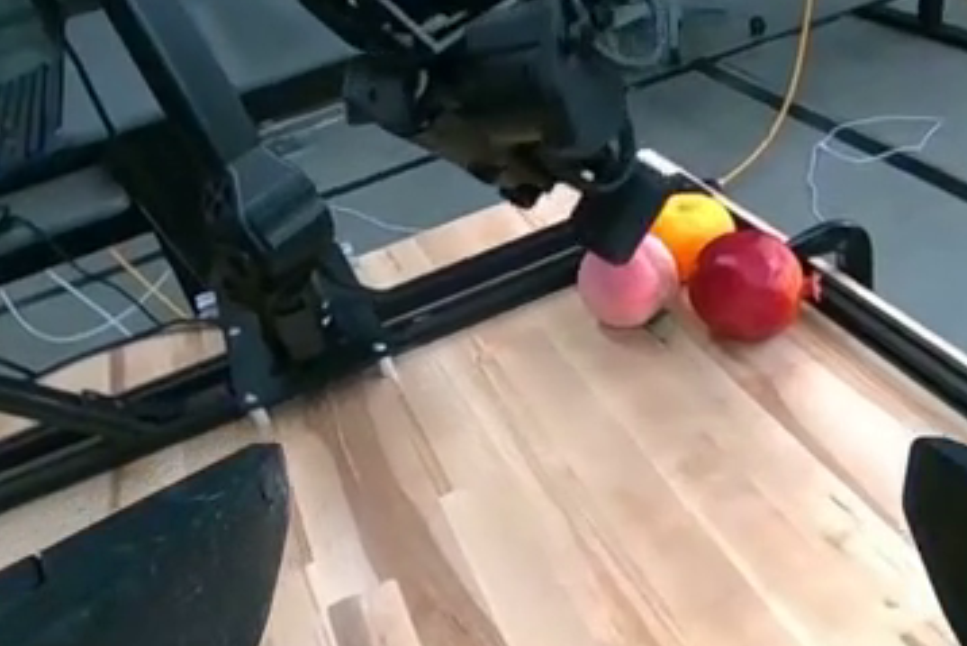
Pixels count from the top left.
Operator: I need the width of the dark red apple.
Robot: 0.08 m
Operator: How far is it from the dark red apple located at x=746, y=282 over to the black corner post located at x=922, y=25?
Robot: 3.13 m
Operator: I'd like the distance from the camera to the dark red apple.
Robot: 0.62 m
